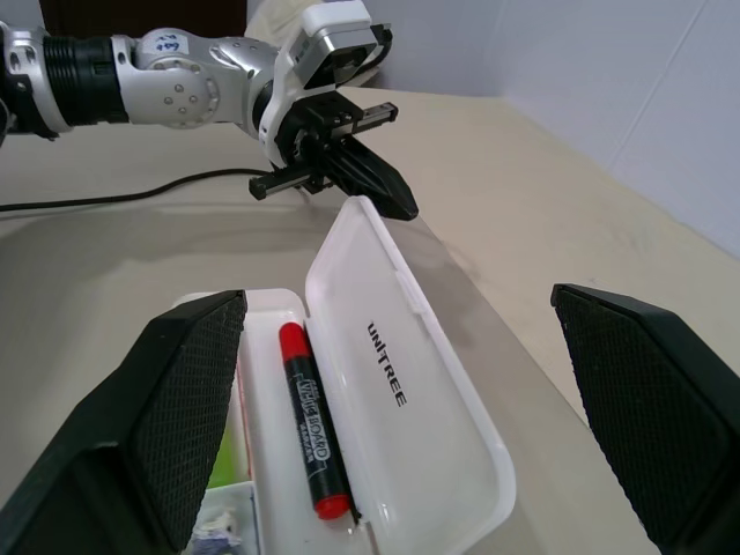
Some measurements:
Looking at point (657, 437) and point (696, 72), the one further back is point (696, 72).
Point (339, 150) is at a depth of 30.4 centimetres.
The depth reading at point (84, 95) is 29.5 centimetres.
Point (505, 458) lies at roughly 16.2 centimetres from the camera.
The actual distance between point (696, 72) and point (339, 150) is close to 56.7 centimetres.
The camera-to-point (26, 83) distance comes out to 28.0 centimetres.
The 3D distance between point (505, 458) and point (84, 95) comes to 32.5 centimetres.
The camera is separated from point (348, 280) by 28.0 centimetres.
